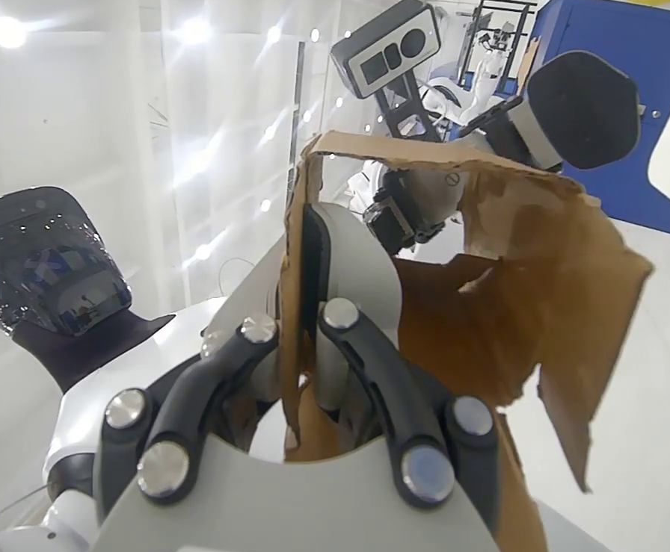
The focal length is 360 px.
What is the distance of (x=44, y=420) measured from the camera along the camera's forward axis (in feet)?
12.08

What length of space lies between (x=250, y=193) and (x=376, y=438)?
5.63 meters

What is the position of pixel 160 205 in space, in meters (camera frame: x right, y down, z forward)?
(-2.084, -0.863, 4.093)

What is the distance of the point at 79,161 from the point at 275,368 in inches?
160.79

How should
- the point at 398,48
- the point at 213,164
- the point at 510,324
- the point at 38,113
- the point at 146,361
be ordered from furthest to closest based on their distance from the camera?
1. the point at 213,164
2. the point at 38,113
3. the point at 146,361
4. the point at 398,48
5. the point at 510,324

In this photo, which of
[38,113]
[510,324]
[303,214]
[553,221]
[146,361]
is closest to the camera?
[303,214]

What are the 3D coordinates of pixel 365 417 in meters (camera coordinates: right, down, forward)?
(0.007, 0.030, 0.084)

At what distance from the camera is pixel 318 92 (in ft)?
19.74

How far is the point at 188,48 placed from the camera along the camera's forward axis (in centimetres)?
370.0

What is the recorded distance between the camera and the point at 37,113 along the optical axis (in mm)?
2673

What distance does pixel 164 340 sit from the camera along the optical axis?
1.249ft

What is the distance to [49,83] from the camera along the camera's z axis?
266.0 cm

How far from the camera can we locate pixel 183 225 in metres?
4.49

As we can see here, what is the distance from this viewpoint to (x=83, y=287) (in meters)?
0.41

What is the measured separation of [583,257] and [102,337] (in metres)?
0.47

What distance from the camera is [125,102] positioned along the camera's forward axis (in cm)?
329.2

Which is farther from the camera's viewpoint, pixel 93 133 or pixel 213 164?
pixel 213 164

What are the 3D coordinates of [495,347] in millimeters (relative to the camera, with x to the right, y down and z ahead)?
(73, 31, 174)

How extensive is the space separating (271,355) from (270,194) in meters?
5.99

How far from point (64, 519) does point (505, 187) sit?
399 millimetres

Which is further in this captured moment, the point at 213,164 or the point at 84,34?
the point at 213,164

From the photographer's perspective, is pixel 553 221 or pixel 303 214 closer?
pixel 303 214

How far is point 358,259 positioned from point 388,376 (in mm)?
35
